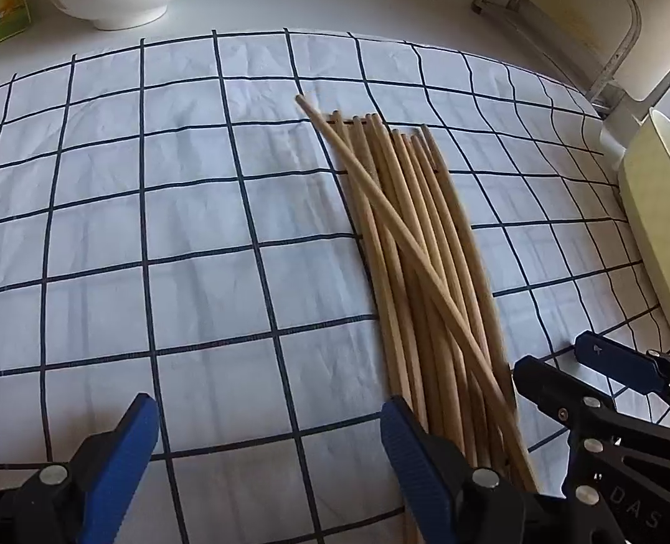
**How far away from the viewer does the checked cloth at (83, 257) sit in inches? Roughly is fine.**
5 inches from the camera.

**How much distance lies between the spot at pixel (150, 173) and the checked cloth at (83, 257), point to point in inches? Roughly is fine.**
Somewhere around 2 inches.

**How far off is the spot at pixel (97, 11) from whoever took this picture in inches? Roughly is fine.**
7 inches from the camera.

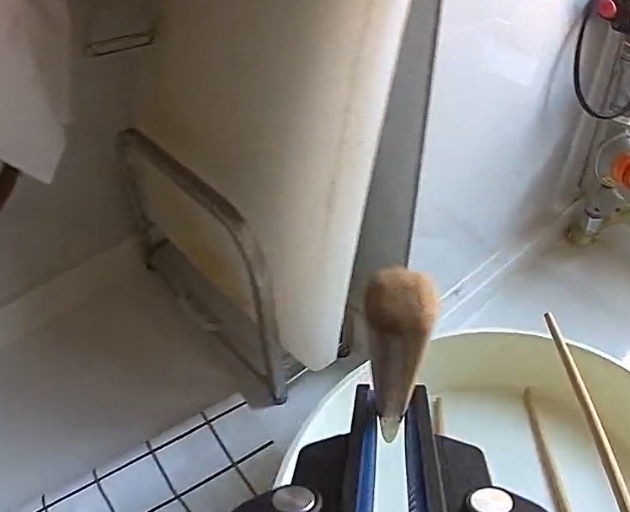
**How far away from the viewer does the spot at pixel (473, 489) sit in inches? Roughly is fine.**
3 inches from the camera.

**How much distance lies between the spot at pixel (98, 76) and the spot at pixel (465, 436), point to point in inches? Roughly is fine.**
Somewhere around 16 inches.

**How far off is the spot at pixel (107, 508) from whoever took this picture in inches? Roughly is fine.**
12 inches from the camera.

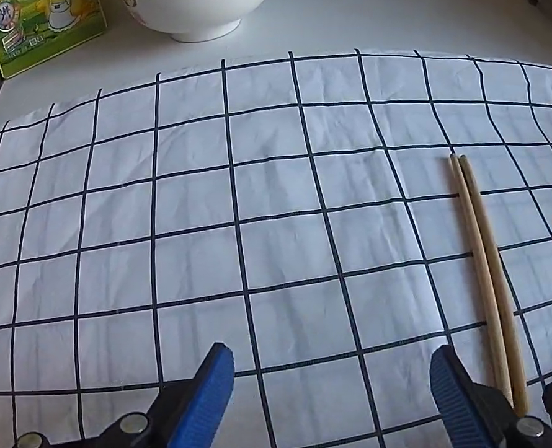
**How far away from the viewer does the checked cloth at (209, 223) sit in inches? Roughly is fine.**
8 inches from the camera.

**How much distance lies between the checked cloth at (209, 223) and the spot at pixel (291, 126), point to point in inches? Roughly is fine.**
Somewhere around 3 inches.

**How far off is the spot at pixel (415, 176) from whoever took this picture in inches? Roughly is fine.**
8 inches from the camera.

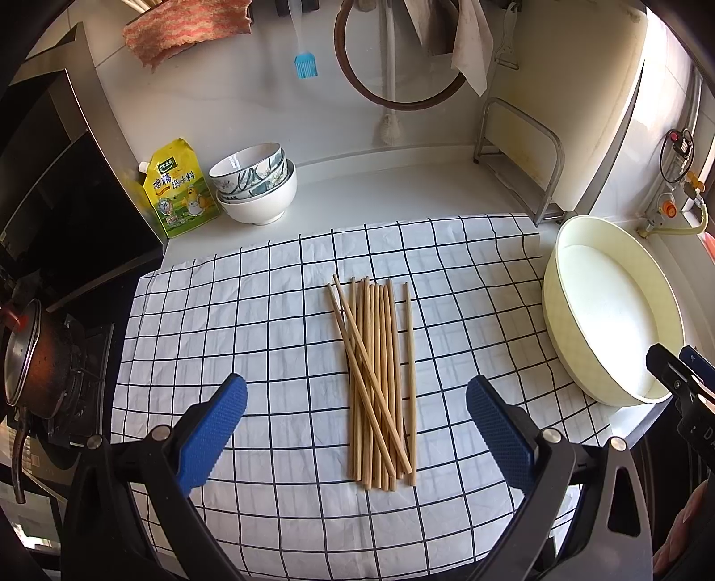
**How far away from the viewer does the creased white grid-checked cloth at (250, 313) sit in inches? Roughly is fine.**
13 inches from the camera.

**How much distance lies between the spot at pixel (343, 432) and the spot at pixel (301, 513), point to point in inches? Roughly is fine.**
Somewhere around 4 inches.

**How far off is the spot at pixel (500, 275) from whoever took this picture in inches? Roughly is fine.**
13 inches from the camera.

